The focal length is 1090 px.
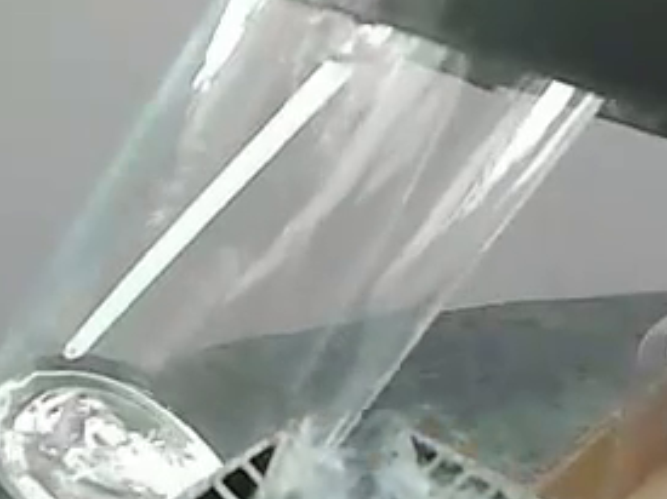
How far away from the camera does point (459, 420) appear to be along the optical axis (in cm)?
48.6

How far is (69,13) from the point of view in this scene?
17.68 inches

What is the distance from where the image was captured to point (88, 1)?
45.0 centimetres

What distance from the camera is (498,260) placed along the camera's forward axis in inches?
23.36

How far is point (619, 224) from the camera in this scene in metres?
0.62

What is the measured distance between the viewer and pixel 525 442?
0.47 meters

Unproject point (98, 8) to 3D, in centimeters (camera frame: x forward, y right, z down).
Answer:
(45.3, -9.6, -9.8)

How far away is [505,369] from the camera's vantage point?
540 mm

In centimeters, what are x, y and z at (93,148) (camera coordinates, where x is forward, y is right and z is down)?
(47.5, -10.3, -4.3)

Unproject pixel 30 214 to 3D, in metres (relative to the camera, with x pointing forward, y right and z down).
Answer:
(0.473, -0.130, -0.015)

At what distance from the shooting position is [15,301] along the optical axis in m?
0.49

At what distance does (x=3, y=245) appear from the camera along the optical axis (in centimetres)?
47.4
